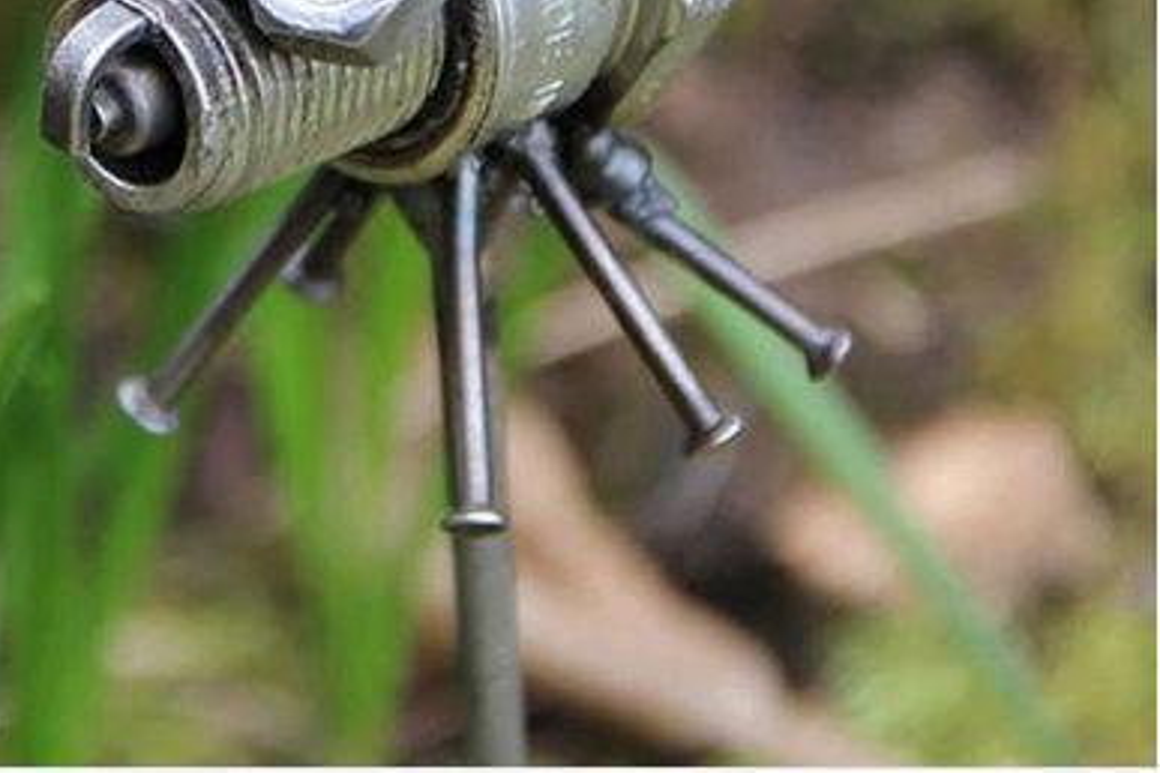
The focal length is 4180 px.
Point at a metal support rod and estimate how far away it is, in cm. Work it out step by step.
Position in the image: (475, 486)
Endpoints: (463, 163), (499, 762)
Apparent span = √((499 − 463)² + (762 − 163)²) = 600 px
Real span ≈ 4.1 cm
Distance = focal length × real span ÷ apparent span = 4180 × 4.1 ÷ 600 = 28.6 cm
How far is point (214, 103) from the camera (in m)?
0.256
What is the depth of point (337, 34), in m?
0.250
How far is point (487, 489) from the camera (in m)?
0.284
